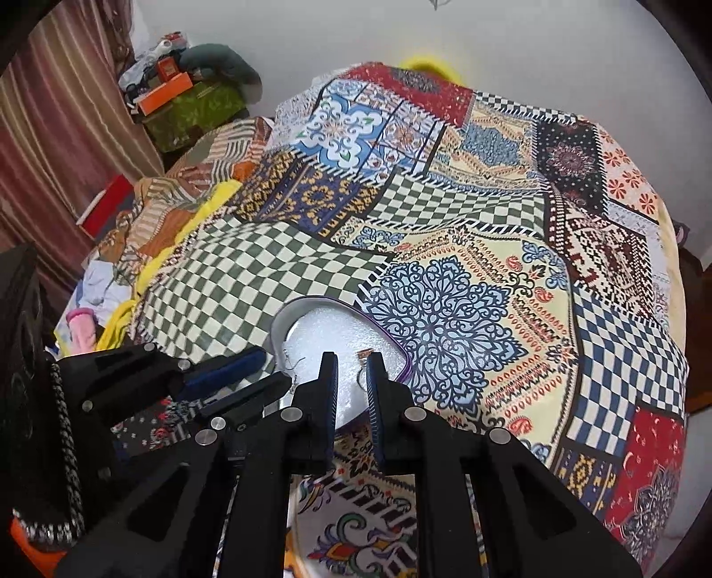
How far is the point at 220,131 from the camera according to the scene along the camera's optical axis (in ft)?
2.641

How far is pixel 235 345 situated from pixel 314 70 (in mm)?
1389

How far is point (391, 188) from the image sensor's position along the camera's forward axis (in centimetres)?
34.1

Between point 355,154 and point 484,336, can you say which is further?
point 355,154

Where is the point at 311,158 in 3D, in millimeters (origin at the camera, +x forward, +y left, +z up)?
(355, 49, 193)

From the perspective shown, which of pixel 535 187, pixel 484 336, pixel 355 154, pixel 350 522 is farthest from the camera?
pixel 355 154

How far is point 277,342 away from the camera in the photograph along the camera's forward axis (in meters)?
0.191

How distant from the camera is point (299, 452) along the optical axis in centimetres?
6.6

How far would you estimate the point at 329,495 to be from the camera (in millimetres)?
136

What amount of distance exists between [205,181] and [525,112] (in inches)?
35.33

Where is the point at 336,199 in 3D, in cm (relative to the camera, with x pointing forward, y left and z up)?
(33.0, 1.3, 11.8)

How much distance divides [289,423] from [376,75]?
22.22 inches

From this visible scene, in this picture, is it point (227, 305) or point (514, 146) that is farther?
point (514, 146)

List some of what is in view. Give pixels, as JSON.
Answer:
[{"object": "ring", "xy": [363, 371]}]

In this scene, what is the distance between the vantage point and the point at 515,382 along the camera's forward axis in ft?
0.472

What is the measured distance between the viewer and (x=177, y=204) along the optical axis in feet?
2.128

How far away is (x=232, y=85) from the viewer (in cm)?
110.0

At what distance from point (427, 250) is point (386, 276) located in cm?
4.6
